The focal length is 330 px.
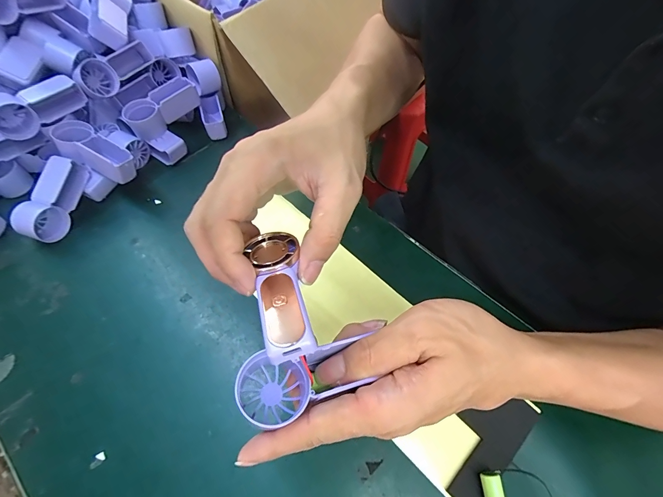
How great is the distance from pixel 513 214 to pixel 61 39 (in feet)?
1.819

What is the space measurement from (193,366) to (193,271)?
0.099 metres

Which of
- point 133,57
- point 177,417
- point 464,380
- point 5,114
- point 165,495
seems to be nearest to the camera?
point 464,380

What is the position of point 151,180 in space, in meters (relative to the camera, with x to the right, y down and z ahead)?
(-0.226, -0.086, 0.417)

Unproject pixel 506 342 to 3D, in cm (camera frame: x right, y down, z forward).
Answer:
(9.7, 5.2, 18.4)

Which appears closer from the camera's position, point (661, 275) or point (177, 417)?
point (661, 275)

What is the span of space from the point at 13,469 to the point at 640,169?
502mm

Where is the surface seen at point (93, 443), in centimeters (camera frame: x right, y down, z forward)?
(-19.7, 16.1, 27.5)

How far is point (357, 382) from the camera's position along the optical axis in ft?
0.597

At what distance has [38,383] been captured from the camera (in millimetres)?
298

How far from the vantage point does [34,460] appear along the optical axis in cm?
26.6

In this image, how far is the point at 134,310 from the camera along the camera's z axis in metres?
0.333

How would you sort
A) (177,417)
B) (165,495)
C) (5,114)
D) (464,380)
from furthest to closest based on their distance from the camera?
(5,114)
(177,417)
(165,495)
(464,380)

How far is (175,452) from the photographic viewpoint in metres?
0.273

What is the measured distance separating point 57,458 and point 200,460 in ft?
0.374

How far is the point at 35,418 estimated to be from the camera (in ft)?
0.929

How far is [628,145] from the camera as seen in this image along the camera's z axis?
201 millimetres

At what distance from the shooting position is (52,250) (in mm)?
363

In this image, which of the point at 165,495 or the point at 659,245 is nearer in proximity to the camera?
the point at 659,245

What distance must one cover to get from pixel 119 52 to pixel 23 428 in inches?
15.89

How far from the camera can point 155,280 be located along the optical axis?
349mm

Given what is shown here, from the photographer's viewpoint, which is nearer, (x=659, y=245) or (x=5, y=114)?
(x=659, y=245)

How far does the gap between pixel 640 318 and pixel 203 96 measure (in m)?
0.527
